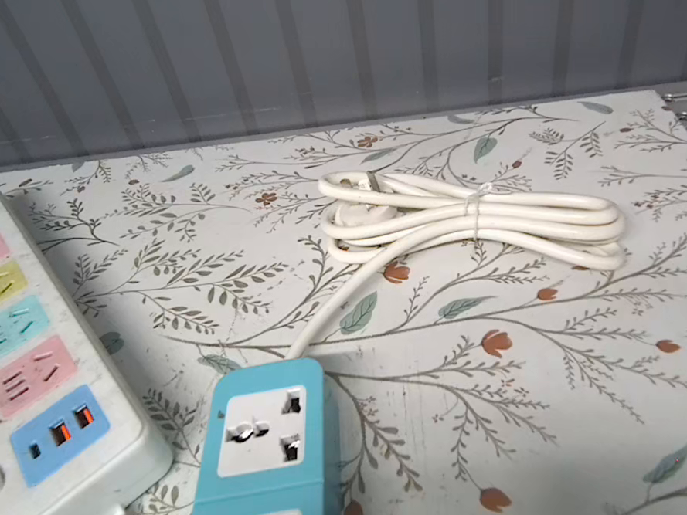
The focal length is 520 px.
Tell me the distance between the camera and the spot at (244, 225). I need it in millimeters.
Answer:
369 millimetres
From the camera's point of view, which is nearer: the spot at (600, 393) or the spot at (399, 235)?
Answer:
the spot at (600, 393)
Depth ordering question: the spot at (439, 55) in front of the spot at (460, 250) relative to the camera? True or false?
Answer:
false
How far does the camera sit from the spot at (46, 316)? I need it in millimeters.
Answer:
291 millimetres
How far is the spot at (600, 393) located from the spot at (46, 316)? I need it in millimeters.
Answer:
279 millimetres
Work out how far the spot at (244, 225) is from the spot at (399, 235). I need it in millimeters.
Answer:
113 millimetres
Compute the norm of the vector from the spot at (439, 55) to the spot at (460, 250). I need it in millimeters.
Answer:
205 millimetres
